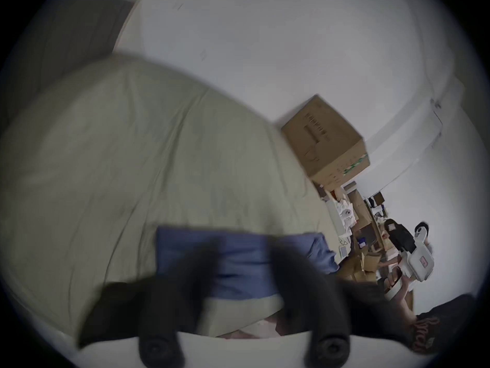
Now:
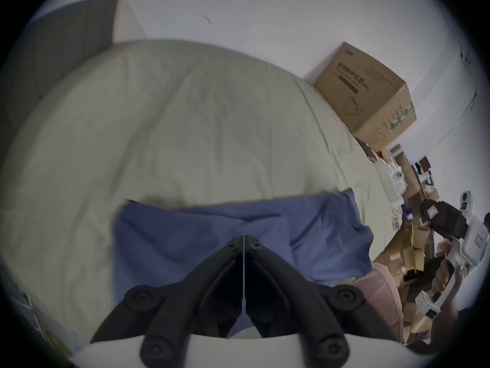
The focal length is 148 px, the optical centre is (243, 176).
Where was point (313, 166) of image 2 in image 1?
[274, 211]
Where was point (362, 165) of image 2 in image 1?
[313, 206]
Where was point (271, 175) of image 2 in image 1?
[247, 220]
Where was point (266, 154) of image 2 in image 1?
[244, 204]
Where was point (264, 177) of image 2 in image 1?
[243, 221]
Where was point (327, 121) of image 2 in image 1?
[288, 169]
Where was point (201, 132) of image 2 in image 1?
[202, 185]
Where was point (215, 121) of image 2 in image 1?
[211, 176]
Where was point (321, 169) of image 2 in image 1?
[280, 213]
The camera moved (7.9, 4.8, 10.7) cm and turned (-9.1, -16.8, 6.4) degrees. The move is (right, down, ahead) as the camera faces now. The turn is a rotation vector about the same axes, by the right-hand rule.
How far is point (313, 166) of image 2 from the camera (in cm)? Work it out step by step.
In image 1: (274, 211)
Lens distortion: too large to triangulate
Depth ~ 32.3 cm
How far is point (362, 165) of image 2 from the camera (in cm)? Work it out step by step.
In image 1: (313, 206)
Lens distortion: too large to triangulate
Depth ~ 51.6 cm
